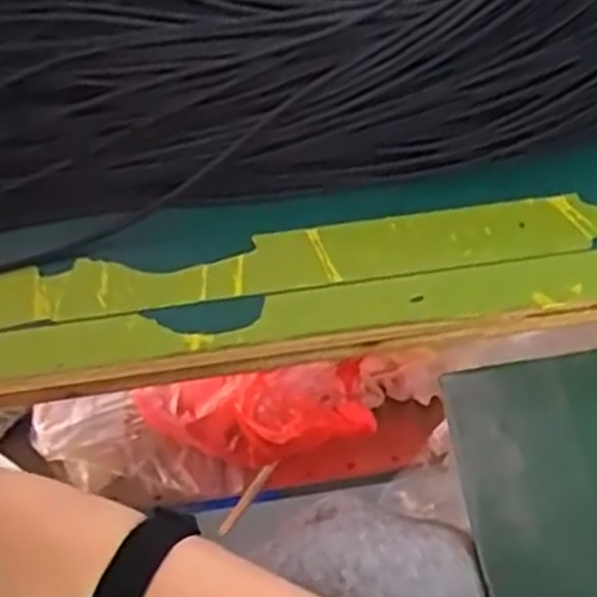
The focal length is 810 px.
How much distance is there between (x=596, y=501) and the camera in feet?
1.329

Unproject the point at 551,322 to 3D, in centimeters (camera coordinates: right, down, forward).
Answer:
(14.7, 1.3, 46.5)

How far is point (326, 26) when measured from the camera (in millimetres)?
512

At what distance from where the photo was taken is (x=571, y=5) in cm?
47.4

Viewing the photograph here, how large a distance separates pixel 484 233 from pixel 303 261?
110 millimetres

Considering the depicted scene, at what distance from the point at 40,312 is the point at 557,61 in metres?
0.329

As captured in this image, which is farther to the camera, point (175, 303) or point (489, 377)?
point (175, 303)

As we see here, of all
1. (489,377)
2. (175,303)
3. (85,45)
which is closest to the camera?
(489,377)

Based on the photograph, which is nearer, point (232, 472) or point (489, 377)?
point (489, 377)

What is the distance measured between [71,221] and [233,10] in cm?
16.3

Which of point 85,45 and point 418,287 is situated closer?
point 418,287

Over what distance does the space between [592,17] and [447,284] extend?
0.555ft

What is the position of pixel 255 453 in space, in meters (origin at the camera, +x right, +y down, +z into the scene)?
(-0.041, 0.148, 0.775)

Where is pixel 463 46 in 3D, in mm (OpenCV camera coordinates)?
(95, -138, 483)

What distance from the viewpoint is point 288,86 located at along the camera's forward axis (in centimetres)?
51.0

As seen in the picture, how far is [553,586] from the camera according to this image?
383mm

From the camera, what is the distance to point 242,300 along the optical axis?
489mm

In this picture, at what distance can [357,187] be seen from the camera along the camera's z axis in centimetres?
52.7

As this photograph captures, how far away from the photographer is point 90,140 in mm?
531

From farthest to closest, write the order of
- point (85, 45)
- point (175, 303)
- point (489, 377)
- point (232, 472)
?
point (232, 472) > point (85, 45) > point (175, 303) > point (489, 377)

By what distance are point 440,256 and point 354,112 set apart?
0.318 feet

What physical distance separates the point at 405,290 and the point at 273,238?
9.1 centimetres

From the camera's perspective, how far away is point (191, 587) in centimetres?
34.8
